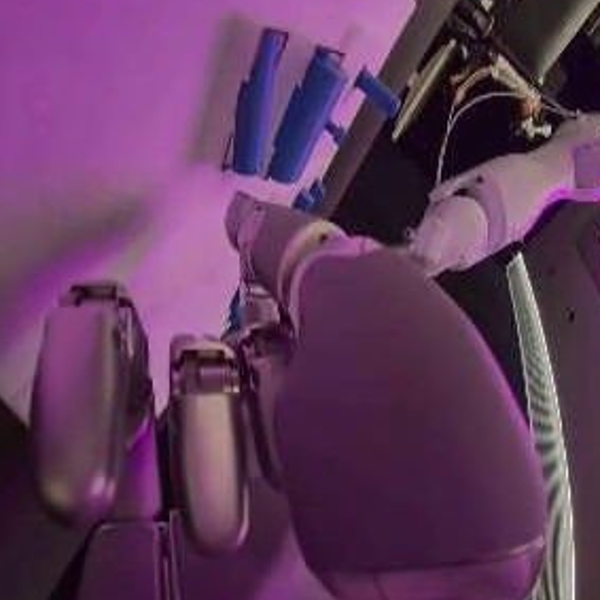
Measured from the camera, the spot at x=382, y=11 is 18 centimetres away.
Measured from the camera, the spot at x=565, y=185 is 34 centimetres away.
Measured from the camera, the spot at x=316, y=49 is 11 centimetres away.
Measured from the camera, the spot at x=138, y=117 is 8 centimetres away.
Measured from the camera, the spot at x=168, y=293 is 18 centimetres away.
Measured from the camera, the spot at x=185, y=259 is 17 centimetres away.
